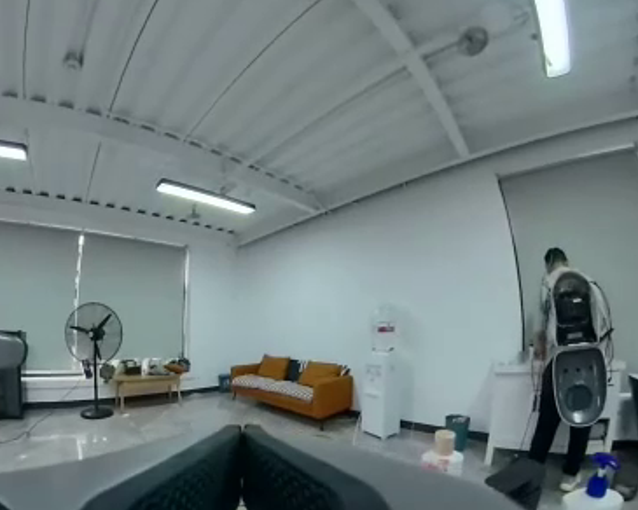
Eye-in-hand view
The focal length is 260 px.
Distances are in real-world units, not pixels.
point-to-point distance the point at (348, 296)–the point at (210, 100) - 2.4 m
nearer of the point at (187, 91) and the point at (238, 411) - the point at (187, 91)
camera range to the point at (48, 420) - 1.4 m
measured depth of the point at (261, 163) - 2.7 m
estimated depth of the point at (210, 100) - 1.8 m
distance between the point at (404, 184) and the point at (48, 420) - 4.7 m
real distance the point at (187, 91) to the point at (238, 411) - 3.4 m
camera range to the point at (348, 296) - 3.1 m
